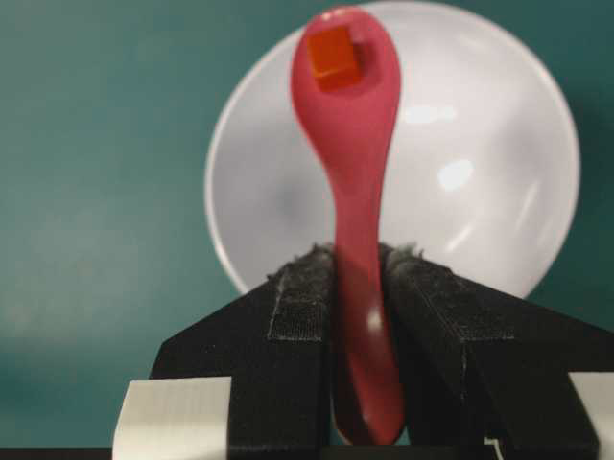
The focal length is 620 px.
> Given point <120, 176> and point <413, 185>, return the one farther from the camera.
Point <120, 176>.
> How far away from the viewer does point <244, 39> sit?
0.361 metres.
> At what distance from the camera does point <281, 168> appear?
0.299 metres.
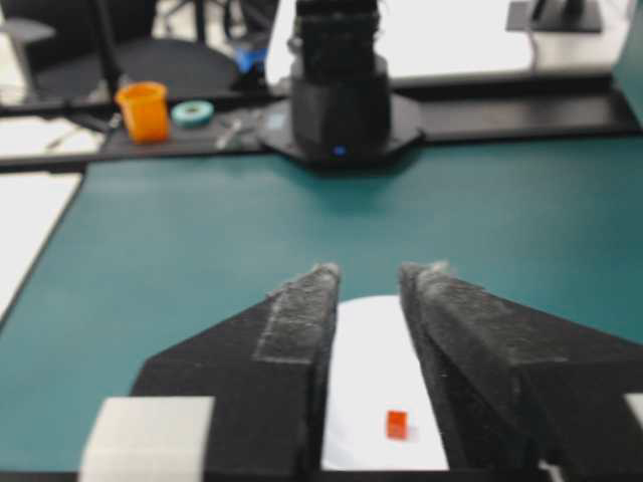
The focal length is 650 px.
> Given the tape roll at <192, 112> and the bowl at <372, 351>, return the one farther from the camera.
The tape roll.
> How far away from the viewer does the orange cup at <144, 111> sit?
0.790 metres.
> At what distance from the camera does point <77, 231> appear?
0.665 metres.
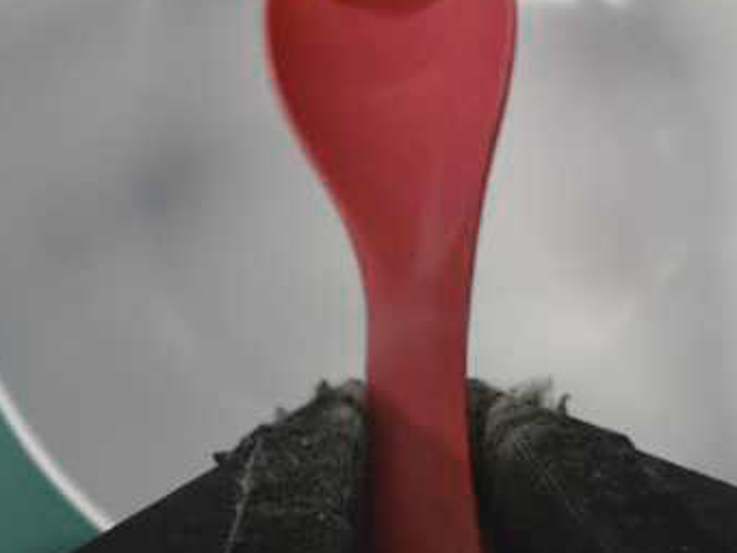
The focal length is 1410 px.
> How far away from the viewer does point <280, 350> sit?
0.261 metres.
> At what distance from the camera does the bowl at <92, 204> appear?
0.244 metres.
